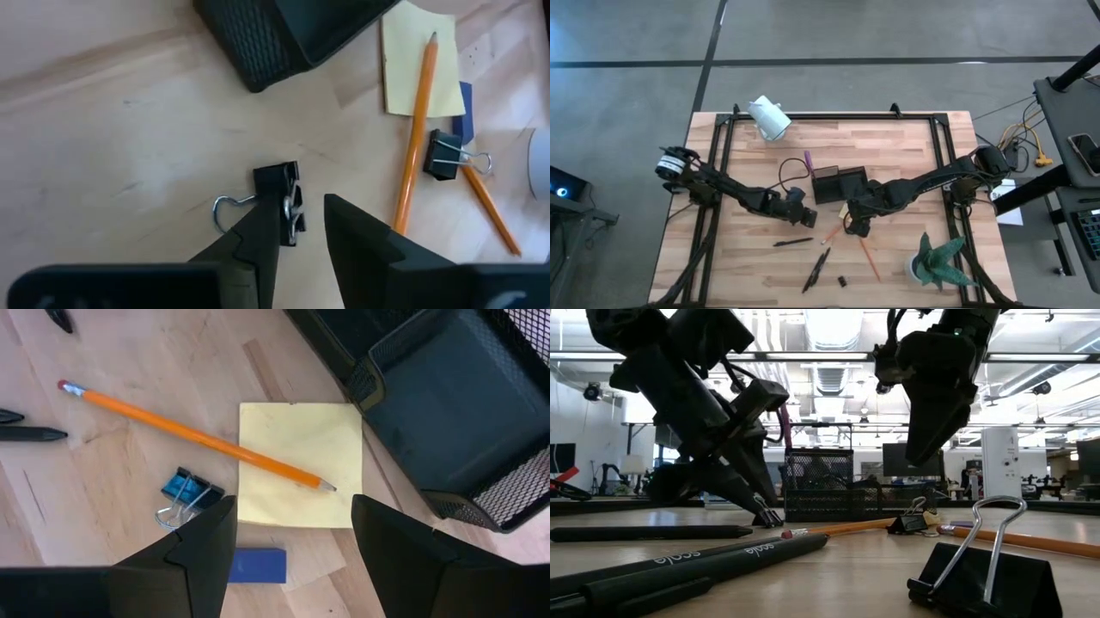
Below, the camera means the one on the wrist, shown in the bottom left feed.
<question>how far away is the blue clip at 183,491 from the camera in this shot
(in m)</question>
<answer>It's roughly 0.168 m from the lens.</answer>
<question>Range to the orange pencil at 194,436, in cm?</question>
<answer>That's 17.3 cm.</answer>
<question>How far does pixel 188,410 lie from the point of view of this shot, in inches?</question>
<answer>Depth: 7.1 in.</answer>
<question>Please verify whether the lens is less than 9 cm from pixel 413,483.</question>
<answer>no</answer>
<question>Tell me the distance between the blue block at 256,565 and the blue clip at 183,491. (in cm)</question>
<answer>Around 6.3 cm.</answer>
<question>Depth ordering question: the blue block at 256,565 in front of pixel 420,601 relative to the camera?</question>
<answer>no</answer>
